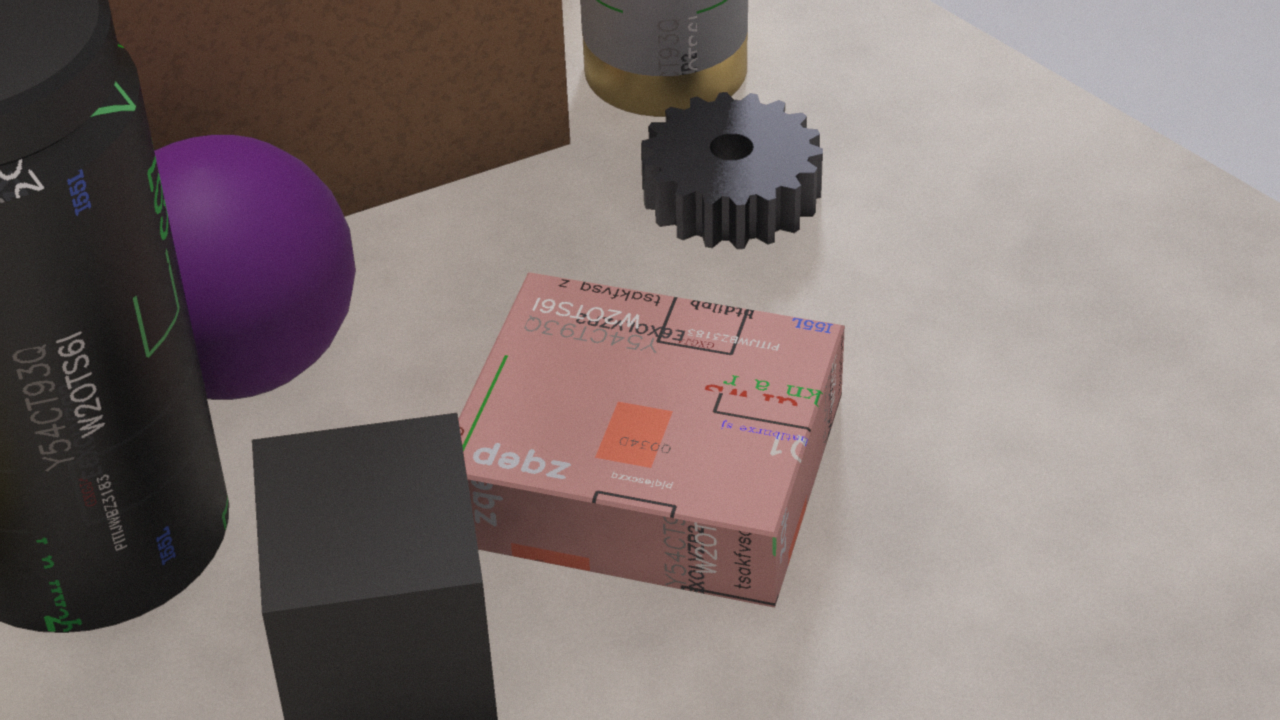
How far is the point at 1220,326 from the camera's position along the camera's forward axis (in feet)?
2.050

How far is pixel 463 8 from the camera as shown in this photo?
641 millimetres

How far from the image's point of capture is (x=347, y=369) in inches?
24.48

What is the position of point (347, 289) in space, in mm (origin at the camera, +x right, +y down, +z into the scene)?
(-74, -18, 596)

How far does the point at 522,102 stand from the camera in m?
0.671

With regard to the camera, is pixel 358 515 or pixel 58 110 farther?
pixel 358 515

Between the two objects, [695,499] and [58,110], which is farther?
[695,499]

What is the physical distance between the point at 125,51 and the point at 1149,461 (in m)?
0.269

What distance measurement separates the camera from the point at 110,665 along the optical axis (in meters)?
0.551

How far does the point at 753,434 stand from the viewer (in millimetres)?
563

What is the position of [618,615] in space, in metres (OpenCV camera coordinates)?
(-0.005, 0.061, 0.558)

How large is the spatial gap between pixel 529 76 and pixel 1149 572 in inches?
8.92

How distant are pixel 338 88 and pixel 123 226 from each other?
0.520ft

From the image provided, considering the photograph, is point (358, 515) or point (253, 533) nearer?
point (358, 515)

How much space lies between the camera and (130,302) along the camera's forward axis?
1.642 ft

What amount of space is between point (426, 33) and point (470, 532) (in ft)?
0.613

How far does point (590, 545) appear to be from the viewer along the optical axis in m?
0.560

